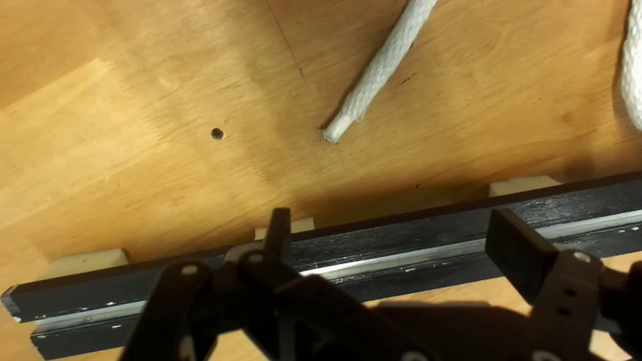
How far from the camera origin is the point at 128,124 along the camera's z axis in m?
0.280

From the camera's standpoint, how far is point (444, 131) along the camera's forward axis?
0.988 ft

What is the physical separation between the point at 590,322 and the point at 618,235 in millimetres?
274

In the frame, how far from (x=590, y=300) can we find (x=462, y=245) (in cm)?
20.0

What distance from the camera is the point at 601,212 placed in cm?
28.1

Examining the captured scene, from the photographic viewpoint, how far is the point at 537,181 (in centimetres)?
31.7

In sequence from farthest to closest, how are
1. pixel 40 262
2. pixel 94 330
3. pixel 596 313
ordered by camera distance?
pixel 40 262, pixel 94 330, pixel 596 313

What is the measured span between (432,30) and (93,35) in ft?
0.783

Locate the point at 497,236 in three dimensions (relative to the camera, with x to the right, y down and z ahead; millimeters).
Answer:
(72, 22, 152)

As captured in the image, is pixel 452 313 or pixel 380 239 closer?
pixel 452 313

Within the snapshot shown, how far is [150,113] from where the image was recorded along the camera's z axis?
0.277 metres

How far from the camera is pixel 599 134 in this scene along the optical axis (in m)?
0.313

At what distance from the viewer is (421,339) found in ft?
0.261

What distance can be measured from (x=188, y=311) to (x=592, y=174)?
0.364m

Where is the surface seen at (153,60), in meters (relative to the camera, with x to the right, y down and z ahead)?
(-0.120, -0.087, 0.262)

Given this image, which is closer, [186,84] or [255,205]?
[186,84]

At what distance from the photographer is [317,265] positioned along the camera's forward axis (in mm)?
279

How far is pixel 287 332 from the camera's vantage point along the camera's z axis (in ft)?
0.317

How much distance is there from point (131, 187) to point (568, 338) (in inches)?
12.09

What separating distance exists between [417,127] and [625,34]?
0.169 meters

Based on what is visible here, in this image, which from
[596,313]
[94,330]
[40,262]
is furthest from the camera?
[40,262]

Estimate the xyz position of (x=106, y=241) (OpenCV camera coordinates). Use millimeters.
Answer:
(-187, 51, 319)
